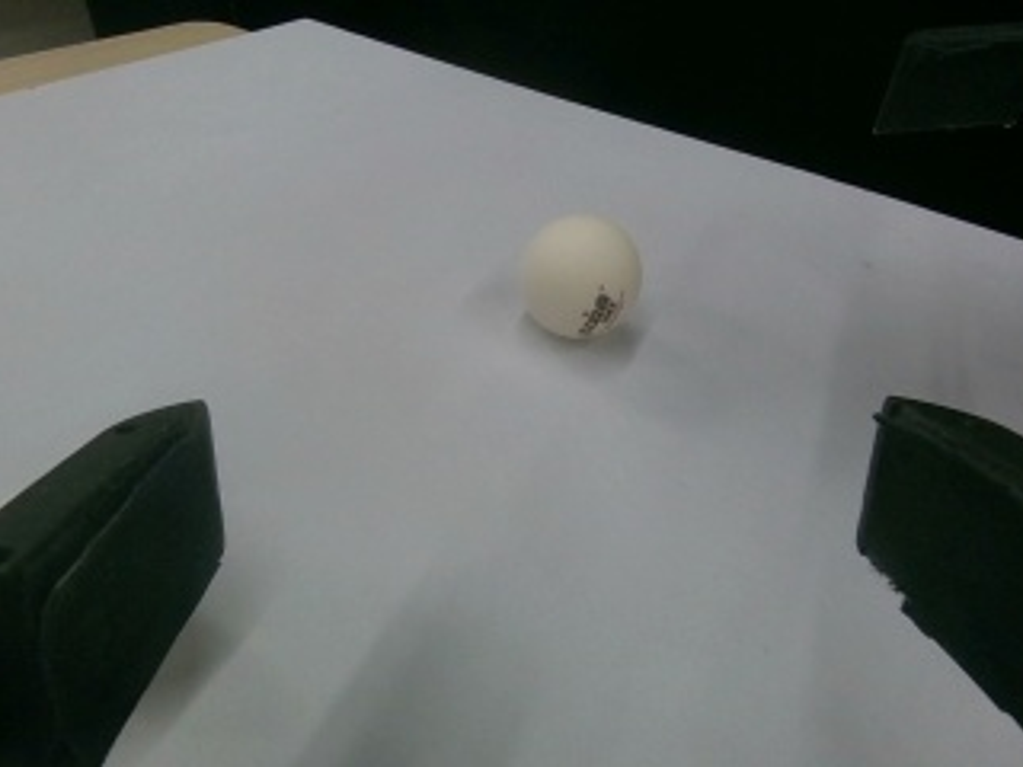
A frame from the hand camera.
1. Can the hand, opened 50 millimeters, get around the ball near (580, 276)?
Yes
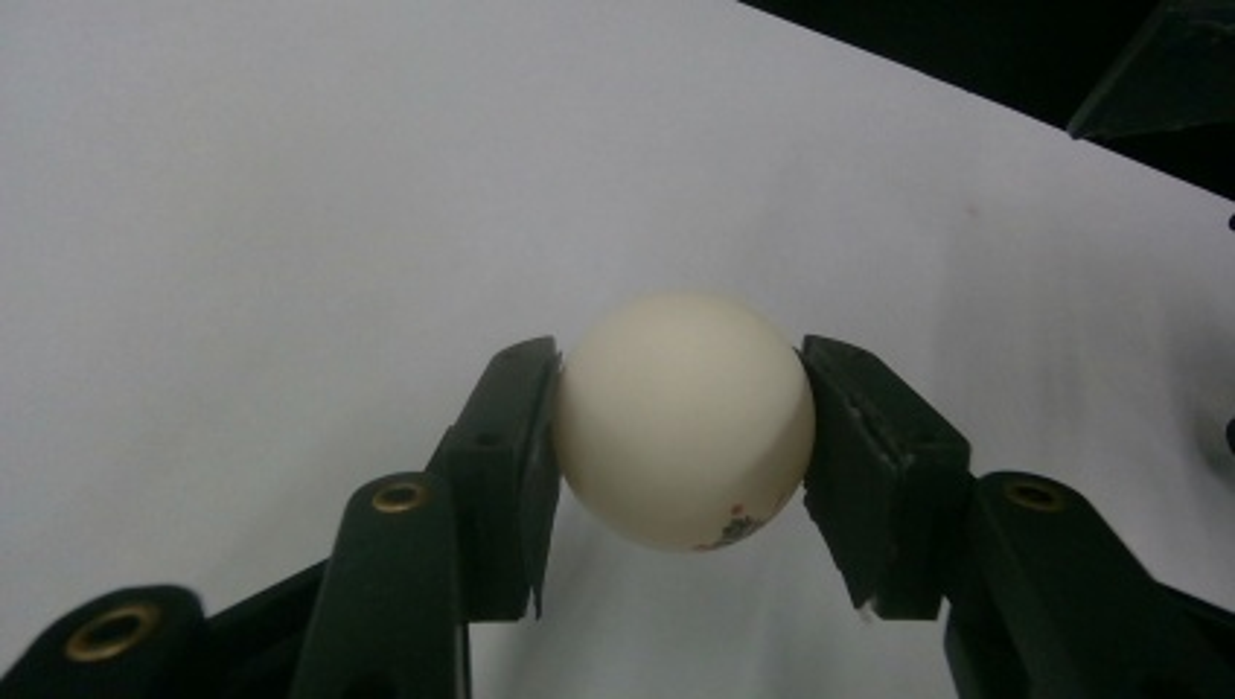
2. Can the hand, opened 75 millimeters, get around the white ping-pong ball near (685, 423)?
Yes
